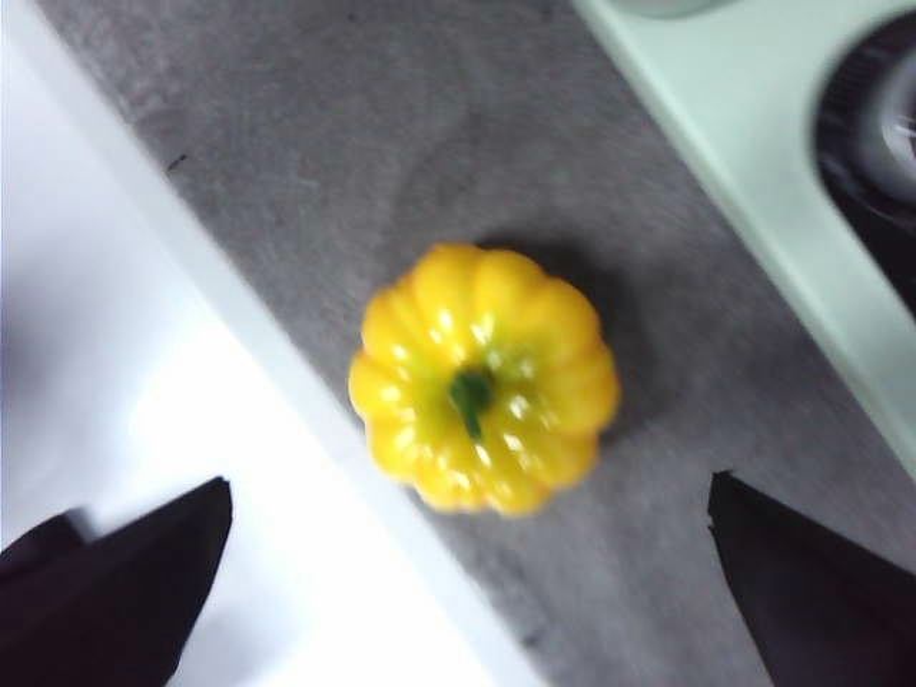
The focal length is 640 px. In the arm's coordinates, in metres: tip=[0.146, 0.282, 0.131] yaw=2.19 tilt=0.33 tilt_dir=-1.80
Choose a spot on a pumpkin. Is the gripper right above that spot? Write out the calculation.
Pumpkin: at (485, 378)
Where the gripper would land: (516, 427)
Gap right in the picture ≈ -0.009 m
Gap up in the picture ≈ 0.013 m
Picture right, in the arm's axes = (cos(yaw), sin(yaw)) = (cos(2.19), sin(2.19)) = (-0.580, 0.814)
Picture up, in the arm's axes = (-sin(yaw), cos(yaw)) = (-0.814, -0.580)
Move = gap right × picture right + gap up × picture up = -0.009 × (-0.580, 0.814) + 0.013 × (-0.814, -0.580) = (-0.005, -0.015) m
Target = tip + move = (0.146, 0.282) + (-0.005, -0.015) = (0.141, 0.267) m
Distance to move = √((-0.005)² + (-0.015)²) = 0.016 m
Lined up (within 0.02 m)? 0.016 < 0.02, so yes
